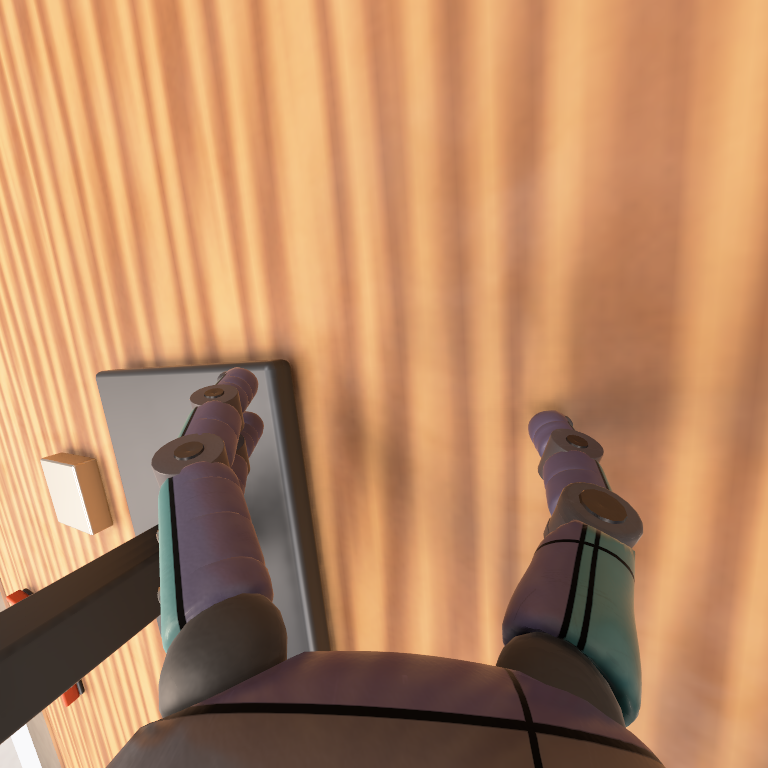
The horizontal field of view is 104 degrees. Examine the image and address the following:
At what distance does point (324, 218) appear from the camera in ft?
0.391

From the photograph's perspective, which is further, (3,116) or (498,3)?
(3,116)

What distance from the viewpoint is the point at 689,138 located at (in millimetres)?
74

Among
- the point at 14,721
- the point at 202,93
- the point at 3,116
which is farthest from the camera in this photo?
the point at 3,116

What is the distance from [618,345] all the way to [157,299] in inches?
8.60

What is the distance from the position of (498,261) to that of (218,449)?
0.310 ft

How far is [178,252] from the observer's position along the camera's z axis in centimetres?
15.7

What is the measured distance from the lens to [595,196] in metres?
0.084

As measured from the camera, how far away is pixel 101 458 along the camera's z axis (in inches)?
9.39

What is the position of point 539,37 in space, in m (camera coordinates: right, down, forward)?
(0.043, -0.095, 0.082)

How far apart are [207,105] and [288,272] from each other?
0.269ft

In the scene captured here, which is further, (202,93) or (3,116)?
(3,116)

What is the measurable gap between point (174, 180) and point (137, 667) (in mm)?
422

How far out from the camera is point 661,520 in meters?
0.092

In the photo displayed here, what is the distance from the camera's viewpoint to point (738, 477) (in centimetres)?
8.2

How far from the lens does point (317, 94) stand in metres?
0.111

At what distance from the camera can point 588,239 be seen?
0.086 m

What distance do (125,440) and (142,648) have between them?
234 mm

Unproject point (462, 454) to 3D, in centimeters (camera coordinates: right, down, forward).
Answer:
(3.0, 2.7, 11.4)

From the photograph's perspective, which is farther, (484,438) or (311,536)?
(311,536)

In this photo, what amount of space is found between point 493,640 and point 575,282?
0.460 feet

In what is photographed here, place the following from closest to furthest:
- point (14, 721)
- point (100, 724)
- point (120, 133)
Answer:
point (14, 721) < point (120, 133) < point (100, 724)

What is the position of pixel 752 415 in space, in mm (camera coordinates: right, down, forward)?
(97, 8, 79)
